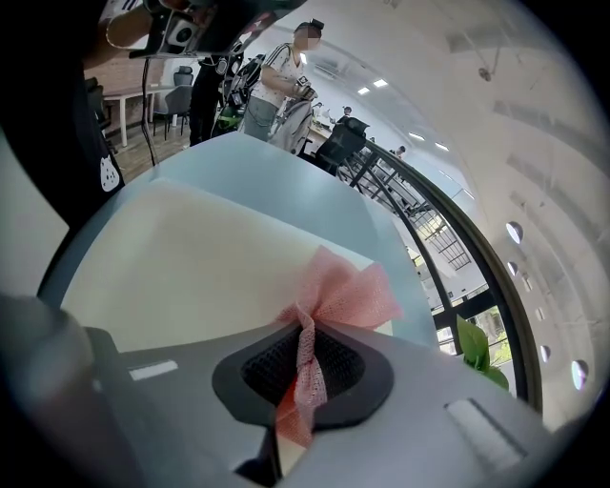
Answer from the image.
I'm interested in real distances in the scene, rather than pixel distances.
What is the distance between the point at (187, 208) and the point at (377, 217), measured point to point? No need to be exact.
614 mm
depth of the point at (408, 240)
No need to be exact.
3699 mm
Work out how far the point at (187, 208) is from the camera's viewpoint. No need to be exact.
190 mm
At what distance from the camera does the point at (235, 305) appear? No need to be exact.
155 mm
